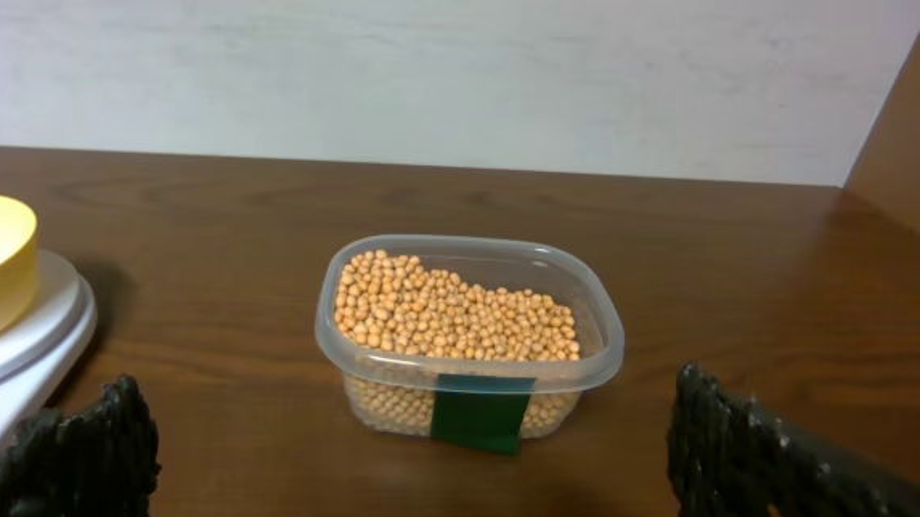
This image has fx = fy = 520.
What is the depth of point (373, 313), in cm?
27.6
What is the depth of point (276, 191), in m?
0.55
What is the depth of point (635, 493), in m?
0.27
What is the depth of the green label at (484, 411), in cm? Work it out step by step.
Physical size ≈ 4.6 cm
Edge pixels: (435, 404), (523, 417)
Size in the image = sqrt((523 - 435)^2 + (417 - 404)^2) = 89 px
Depth = focal length * physical size / size in the image = 520 * 4.6 / 89 = 26.9 cm
